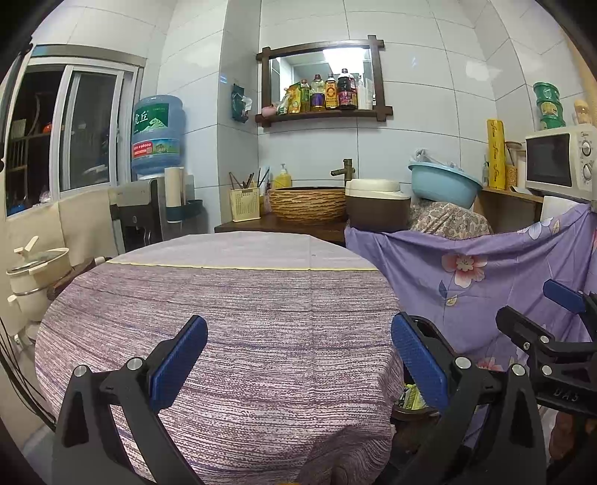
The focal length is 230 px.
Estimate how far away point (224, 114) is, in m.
0.927
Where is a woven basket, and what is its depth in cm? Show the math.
Location: (295, 204)
Endpoints: (307, 187), (308, 223)
Span in pixels = √((308 − 307)² + (223 − 187)²) = 36 px
Actual span ≈ 14.2 cm
Distance = focal length × actual span ÷ span in pixels = 230 × 14.2 ÷ 36 = 90.7 cm
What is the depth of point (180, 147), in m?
0.979
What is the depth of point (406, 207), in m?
0.748
